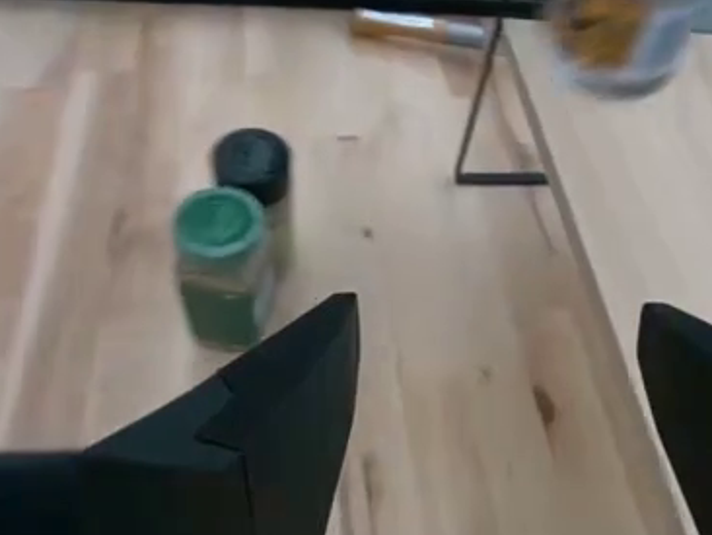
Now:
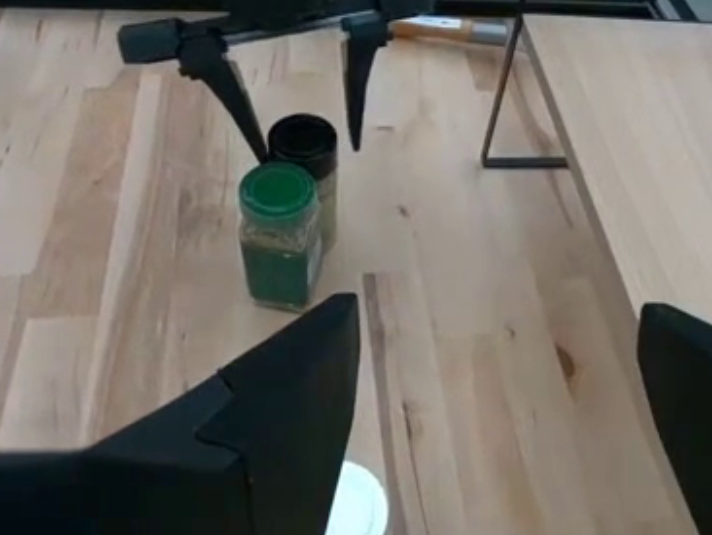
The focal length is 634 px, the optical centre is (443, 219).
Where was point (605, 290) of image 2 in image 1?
[588, 323]
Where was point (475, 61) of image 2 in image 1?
[450, 64]
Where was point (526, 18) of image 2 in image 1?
[505, 20]
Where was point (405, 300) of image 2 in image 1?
[367, 336]
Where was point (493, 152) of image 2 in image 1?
[467, 167]
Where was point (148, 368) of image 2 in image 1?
[66, 421]
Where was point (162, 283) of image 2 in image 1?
[87, 317]
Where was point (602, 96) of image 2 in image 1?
[590, 114]
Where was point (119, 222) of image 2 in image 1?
[40, 245]
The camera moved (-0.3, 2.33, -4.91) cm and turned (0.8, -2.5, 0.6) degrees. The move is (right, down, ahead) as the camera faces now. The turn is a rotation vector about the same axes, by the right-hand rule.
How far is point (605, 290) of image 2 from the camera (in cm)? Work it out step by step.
Same point in image 1: (588, 323)
Lens distortion: small
Corrected for the turn = (588, 323) rotated by (-0.8, 2.5, -0.6) degrees = (619, 332)
Disparity in y = 332 - 290 = 42 px
Pixels from centre = 332 - 219 = 113 px
Depth = (focal length * move down - pixels from centre * move ahead) / disparity = (634 * 2.33 - 113 * (-4.91)) / 42 = (1477.22 - (-554.83)) / 42 = 2032.05 / 42 = 48.4 cm
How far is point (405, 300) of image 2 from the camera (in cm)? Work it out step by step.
Same point in image 1: (367, 336)
Lens distortion: small
Corrected for the turn = (367, 336) rotated by (-0.8, 2.5, -0.6) degrees = (396, 345)
Disparity in y = 345 - 300 = 45 px
Pixels from centre = 345 - 219 = 126 px
Depth = (focal length * move down - pixels from centre * move ahead) / disparity = (634 * 2.33 - 126 * (-4.91)) / 45 = (1477.22 - (-618.66)) / 45 = 2095.88 / 45 = 46.6 cm
